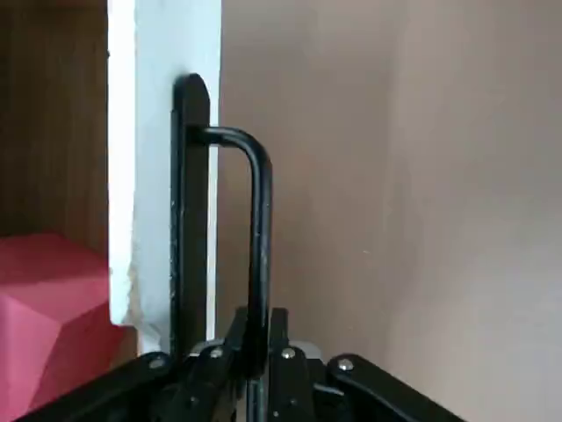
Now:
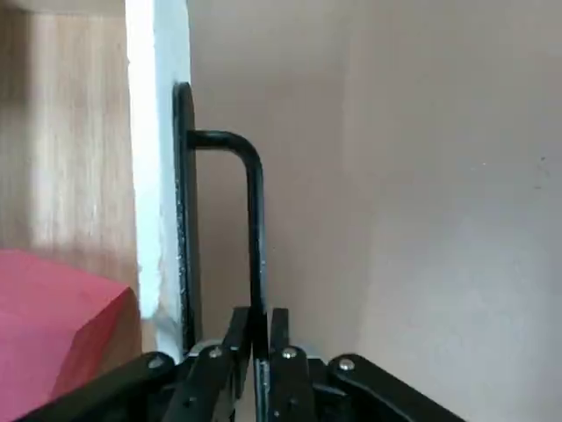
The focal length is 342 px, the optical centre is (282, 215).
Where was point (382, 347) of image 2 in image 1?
[496, 355]
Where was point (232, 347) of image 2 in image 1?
on the gripper
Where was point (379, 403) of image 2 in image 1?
on the gripper
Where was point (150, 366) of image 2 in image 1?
on the gripper
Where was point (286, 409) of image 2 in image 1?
on the gripper
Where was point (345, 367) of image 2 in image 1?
on the gripper
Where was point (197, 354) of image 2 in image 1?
on the gripper
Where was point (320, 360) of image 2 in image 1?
on the gripper
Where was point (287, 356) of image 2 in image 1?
on the gripper
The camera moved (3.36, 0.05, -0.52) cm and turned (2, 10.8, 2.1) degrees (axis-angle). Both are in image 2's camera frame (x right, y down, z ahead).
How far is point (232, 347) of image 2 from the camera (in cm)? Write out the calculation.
In image 1: it moves with the camera, so can't triangulate
Estimated depth: about 11.7 cm
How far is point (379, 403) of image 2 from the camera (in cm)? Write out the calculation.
In image 1: it moves with the camera, so can't triangulate
Estimated depth: about 8.8 cm
